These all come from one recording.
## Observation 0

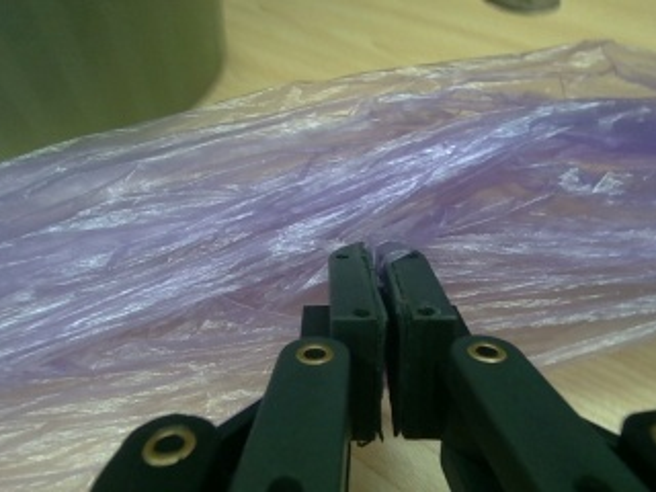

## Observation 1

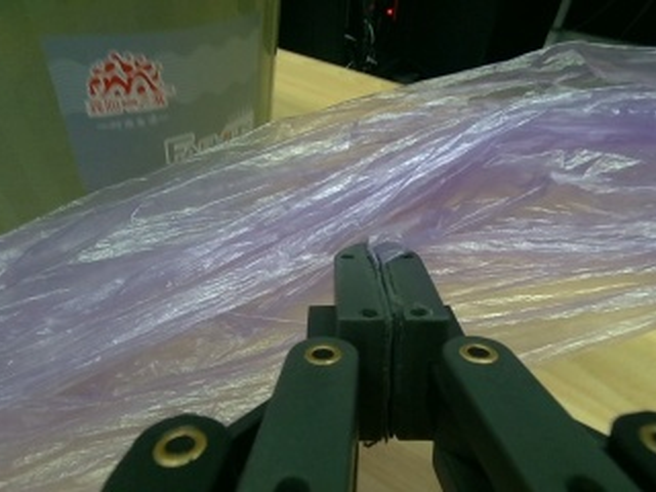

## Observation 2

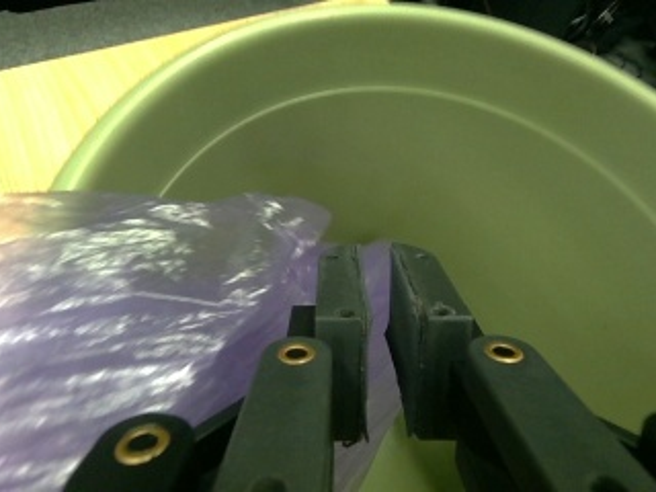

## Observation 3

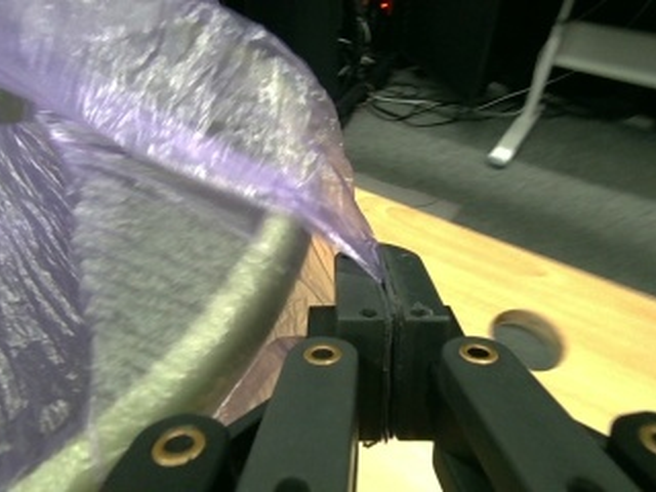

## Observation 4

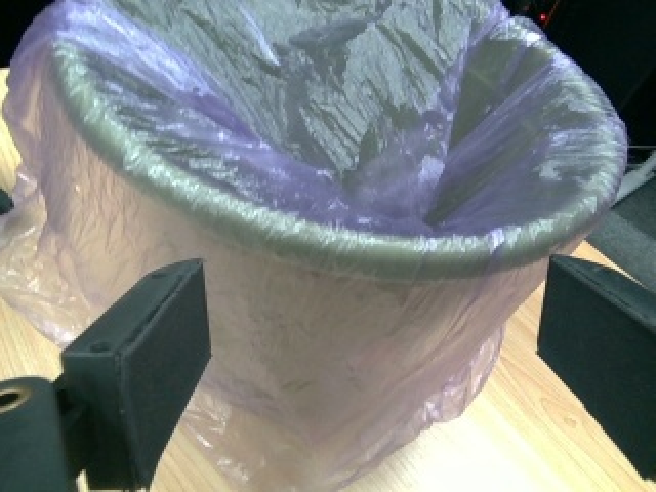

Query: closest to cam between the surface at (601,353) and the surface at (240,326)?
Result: The surface at (601,353) is nearer the lens.
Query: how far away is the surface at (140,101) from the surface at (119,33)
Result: That's roughly 3 cm.
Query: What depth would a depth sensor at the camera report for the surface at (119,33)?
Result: 15 cm or so.
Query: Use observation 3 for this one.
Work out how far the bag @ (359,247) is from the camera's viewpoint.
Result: Estimated at 12 cm.
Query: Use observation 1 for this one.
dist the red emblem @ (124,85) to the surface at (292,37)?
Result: Estimated: 152 cm.
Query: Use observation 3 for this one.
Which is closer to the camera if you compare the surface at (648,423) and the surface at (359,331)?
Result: The surface at (648,423), it seems.
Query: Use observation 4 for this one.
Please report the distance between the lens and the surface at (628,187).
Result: About 161 cm from the camera.
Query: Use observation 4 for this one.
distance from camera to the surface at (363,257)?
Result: The depth is 11 cm.
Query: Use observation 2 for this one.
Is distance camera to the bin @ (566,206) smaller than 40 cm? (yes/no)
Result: yes
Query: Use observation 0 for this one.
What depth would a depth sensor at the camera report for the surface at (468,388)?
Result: Roughly 6 cm.
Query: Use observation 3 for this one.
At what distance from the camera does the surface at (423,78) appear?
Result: The surface at (423,78) sits about 198 cm away.
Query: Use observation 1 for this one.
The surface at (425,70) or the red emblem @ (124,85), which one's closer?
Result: The red emblem @ (124,85) sits closer.
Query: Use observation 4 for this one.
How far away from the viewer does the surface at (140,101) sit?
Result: The camera is 14 cm from the surface at (140,101).
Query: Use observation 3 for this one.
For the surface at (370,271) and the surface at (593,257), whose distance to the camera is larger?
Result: My answer is the surface at (593,257).
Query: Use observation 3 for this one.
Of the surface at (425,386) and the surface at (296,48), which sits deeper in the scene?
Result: The surface at (296,48) is further.
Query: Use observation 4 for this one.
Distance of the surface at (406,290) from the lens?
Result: Somewhere near 12 cm.
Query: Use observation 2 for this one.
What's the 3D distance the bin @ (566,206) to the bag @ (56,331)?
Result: Roughly 19 cm in a straight line.
